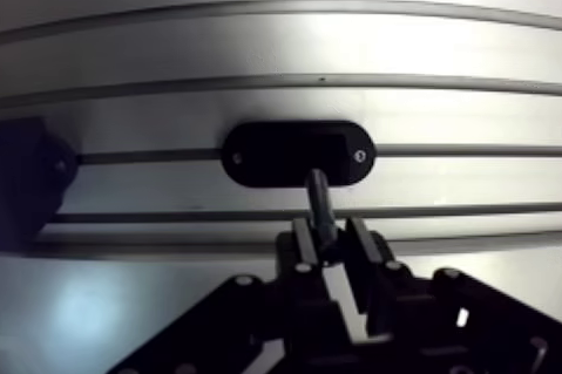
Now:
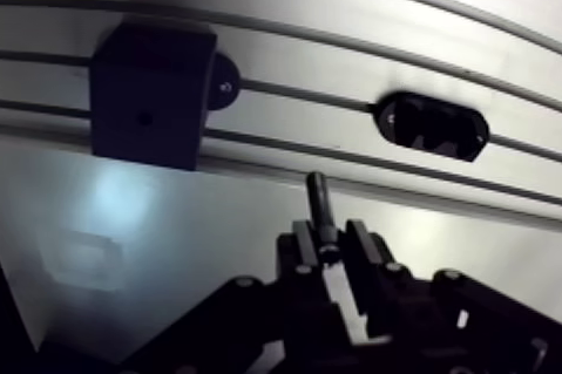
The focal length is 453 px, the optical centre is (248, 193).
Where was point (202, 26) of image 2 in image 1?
[34, 110]
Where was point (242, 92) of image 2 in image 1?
[82, 167]
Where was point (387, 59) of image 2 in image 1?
[215, 91]
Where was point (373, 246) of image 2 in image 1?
on the gripper
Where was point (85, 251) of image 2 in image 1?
[13, 357]
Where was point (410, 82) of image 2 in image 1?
[250, 110]
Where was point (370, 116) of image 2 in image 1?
[219, 163]
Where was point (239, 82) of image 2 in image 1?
[75, 158]
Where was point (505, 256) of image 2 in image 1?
hidden
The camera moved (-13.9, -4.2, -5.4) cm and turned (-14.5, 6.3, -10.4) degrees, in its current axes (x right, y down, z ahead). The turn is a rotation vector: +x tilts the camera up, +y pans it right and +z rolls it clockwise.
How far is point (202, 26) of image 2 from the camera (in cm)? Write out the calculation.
In image 1: (34, 110)
Lens distortion: too large to triangulate
Estimated depth ≈ 31.1 cm
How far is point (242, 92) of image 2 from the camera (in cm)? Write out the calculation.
In image 1: (82, 167)
Lens distortion: too large to triangulate
Estimated depth ≈ 34.5 cm
